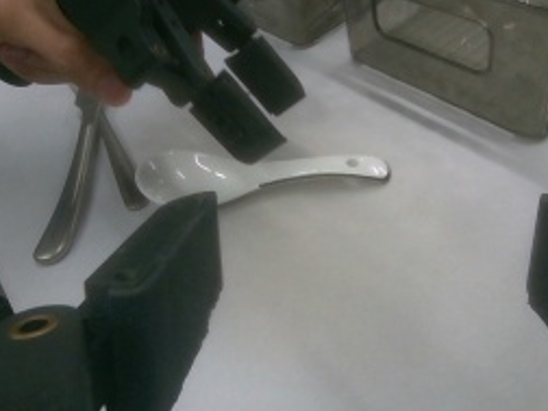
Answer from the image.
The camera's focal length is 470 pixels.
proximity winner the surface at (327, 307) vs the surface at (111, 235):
surface at (327, 307)
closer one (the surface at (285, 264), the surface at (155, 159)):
surface at (285, 264)
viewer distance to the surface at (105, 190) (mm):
297
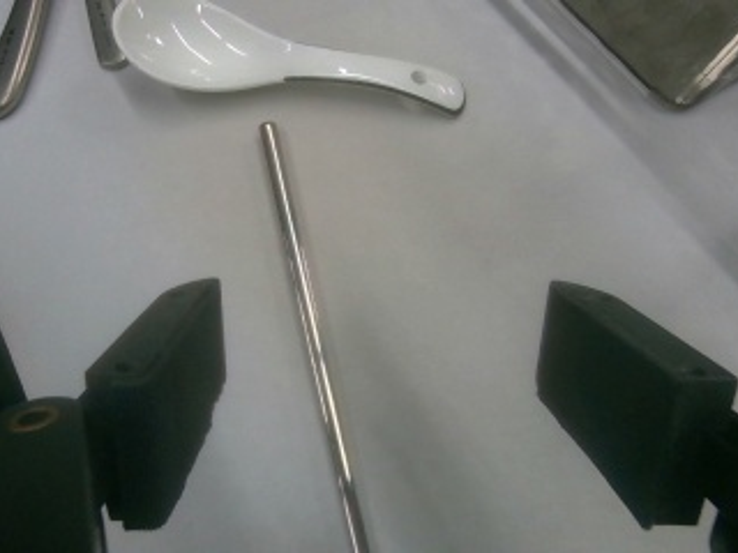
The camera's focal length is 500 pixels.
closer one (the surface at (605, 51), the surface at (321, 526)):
surface at (321, 526)
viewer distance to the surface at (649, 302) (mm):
175
